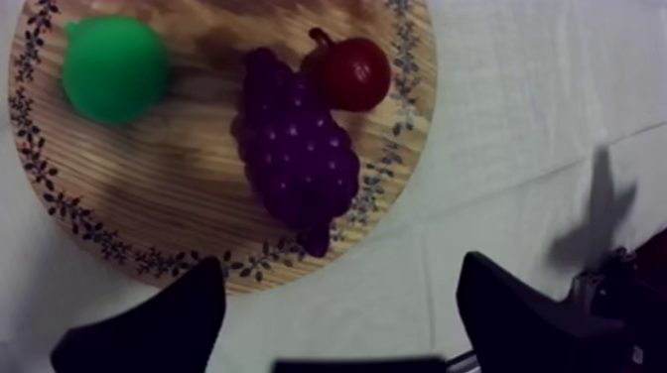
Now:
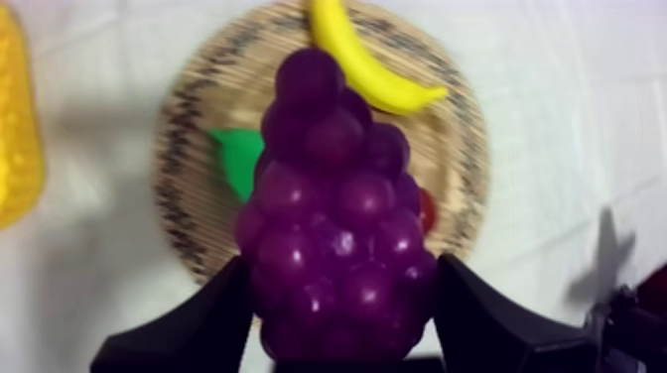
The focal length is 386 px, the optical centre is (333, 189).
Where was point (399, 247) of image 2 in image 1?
moved
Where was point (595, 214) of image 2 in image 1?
[588, 153]
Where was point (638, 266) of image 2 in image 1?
[638, 226]
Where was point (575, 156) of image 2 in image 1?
[561, 74]
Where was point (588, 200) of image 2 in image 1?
[578, 134]
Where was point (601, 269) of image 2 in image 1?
[593, 225]
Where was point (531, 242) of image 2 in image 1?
[501, 179]
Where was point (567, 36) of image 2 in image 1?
out of view
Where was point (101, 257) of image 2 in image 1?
out of view
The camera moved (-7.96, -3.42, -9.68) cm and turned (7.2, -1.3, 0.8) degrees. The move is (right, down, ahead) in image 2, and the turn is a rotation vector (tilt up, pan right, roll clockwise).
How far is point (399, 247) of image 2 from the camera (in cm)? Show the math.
Match in image 1: it moved, so can't triangulate
Depth ≈ 11.4 cm
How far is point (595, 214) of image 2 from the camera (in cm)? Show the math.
Match in image 1: (588, 153)
Lens distortion: too large to triangulate
Depth ≈ 44.2 cm
